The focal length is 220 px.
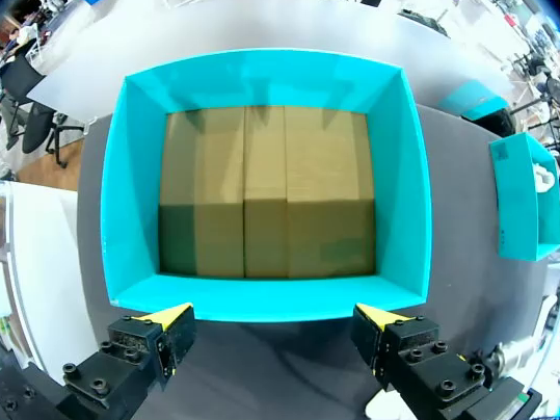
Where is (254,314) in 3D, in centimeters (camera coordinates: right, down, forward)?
(-2.5, 10.0, 19.4)

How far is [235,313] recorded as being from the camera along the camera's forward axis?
0.195 metres

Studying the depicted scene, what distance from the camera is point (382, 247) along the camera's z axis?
0.309 meters

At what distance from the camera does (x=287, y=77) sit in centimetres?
26.8

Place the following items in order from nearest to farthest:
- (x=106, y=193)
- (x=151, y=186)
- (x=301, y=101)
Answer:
(x=106, y=193) < (x=151, y=186) < (x=301, y=101)

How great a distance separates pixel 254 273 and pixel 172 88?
1.023 feet

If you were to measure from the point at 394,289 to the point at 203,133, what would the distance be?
0.369 m

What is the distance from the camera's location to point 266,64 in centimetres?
24.0

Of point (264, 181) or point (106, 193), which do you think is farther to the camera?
point (264, 181)

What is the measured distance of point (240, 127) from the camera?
33.7 centimetres

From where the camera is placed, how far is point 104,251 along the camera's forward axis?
7.40 inches

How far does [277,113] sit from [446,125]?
0.378 meters

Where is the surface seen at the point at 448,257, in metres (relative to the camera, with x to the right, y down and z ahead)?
(0.344, 0.089, 0.344)

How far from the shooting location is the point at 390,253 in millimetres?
285

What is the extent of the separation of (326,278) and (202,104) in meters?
0.350

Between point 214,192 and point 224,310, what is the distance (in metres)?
0.188

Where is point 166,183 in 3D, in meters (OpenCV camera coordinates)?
(-0.187, -0.046, 0.330)

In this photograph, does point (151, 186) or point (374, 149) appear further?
point (374, 149)

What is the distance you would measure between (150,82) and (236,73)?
0.126 meters

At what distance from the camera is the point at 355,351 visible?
327 mm

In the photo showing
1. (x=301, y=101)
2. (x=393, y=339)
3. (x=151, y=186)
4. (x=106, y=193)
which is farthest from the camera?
(x=301, y=101)

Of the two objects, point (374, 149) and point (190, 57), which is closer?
point (190, 57)

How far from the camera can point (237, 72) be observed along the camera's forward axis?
0.252 metres
